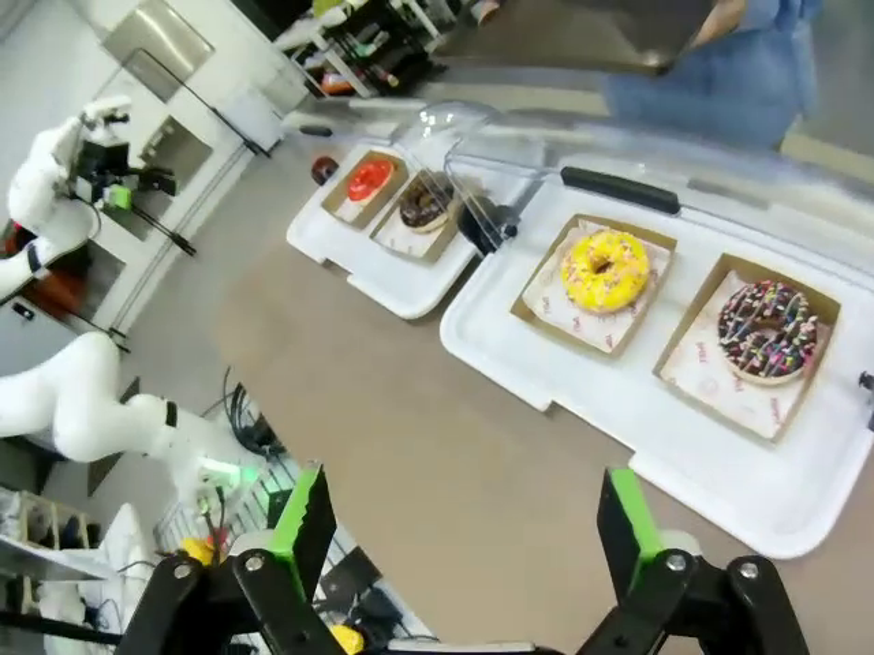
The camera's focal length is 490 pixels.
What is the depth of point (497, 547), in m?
0.44
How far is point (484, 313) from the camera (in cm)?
56.9
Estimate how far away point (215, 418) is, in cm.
101.2
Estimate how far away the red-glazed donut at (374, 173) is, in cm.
83.7
